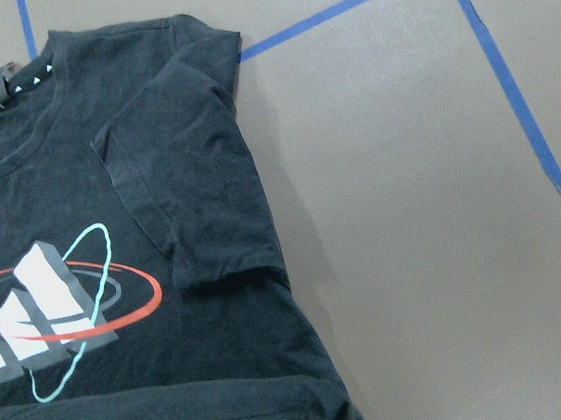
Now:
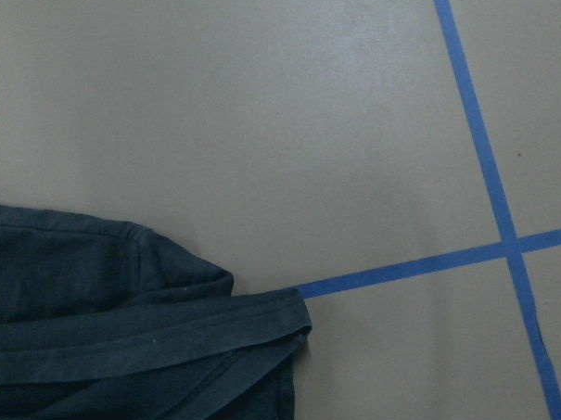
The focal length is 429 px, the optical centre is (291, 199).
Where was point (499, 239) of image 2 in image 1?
out of view
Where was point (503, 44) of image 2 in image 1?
out of view
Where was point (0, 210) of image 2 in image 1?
[80, 34]
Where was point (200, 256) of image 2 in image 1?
[217, 28]
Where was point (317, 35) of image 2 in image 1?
out of view
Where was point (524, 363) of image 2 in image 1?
[465, 35]
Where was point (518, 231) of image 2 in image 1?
out of view
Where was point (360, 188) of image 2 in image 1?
out of view
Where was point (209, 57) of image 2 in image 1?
out of view
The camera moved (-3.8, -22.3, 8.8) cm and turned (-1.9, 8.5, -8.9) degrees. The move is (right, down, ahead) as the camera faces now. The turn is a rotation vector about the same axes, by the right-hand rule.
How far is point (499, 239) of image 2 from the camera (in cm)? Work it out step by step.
In image 1: out of view, so can't triangulate
Depth ≈ 27.4 cm
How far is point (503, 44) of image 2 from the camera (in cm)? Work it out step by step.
In image 1: out of view, so can't triangulate
Depth ≈ 29.2 cm
